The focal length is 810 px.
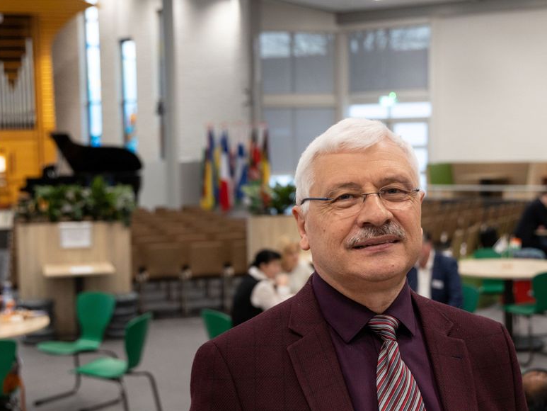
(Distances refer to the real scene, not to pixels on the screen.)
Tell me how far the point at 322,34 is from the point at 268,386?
21460 millimetres

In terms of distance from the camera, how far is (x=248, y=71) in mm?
20569

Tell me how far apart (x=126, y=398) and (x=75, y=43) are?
49.9 ft

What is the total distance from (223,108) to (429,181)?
217 inches

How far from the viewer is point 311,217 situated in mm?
1408

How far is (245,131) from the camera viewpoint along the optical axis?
19.0 meters

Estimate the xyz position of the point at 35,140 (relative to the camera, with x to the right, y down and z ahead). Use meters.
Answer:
(-5.56, -1.52, 18.94)

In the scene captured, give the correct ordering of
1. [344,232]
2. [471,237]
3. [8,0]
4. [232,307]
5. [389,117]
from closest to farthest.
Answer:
[344,232]
[232,307]
[471,237]
[8,0]
[389,117]

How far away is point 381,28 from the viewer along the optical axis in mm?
21689

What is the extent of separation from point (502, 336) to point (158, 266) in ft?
28.4

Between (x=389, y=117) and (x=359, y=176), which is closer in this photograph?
(x=359, y=176)

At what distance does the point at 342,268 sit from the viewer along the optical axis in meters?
1.35

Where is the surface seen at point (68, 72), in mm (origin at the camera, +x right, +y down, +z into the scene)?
(-5040, -3259, 19869)

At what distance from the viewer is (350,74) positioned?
2240 centimetres

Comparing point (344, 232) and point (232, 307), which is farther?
point (232, 307)

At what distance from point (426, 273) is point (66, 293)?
4309 millimetres

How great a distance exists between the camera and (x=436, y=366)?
4.46 ft

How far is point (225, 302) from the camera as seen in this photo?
1042cm

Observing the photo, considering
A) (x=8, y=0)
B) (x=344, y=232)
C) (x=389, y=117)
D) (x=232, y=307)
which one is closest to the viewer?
(x=344, y=232)

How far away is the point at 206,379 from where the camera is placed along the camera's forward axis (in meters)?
1.33

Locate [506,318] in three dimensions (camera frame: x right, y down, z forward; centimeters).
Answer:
(215, 104, 749)

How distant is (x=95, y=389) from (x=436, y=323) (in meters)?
5.96

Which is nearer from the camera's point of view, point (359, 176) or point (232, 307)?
point (359, 176)
